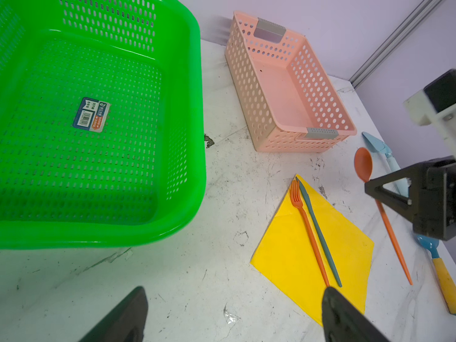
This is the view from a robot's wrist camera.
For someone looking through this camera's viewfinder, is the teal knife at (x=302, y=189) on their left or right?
right
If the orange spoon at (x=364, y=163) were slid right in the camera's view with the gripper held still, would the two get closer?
no
